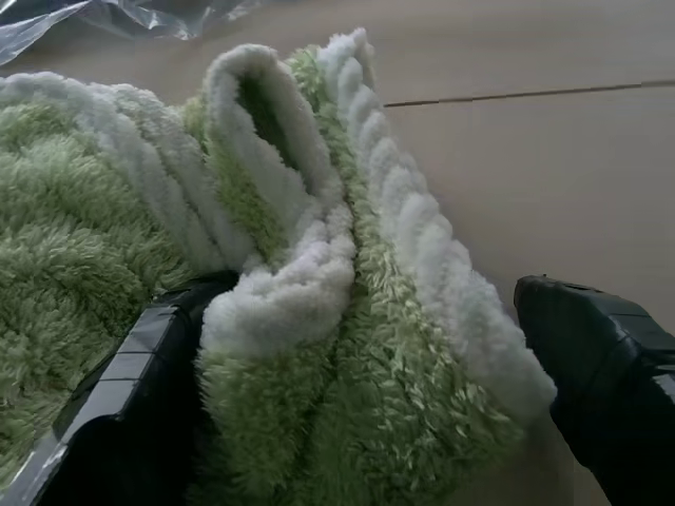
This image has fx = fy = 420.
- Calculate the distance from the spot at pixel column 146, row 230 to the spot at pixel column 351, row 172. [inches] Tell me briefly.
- Looks like 1.7 inches.
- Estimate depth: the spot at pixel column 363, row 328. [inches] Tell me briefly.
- 2.7 inches from the camera.
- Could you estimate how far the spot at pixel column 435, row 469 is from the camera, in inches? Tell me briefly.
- Roughly 2.4 inches.
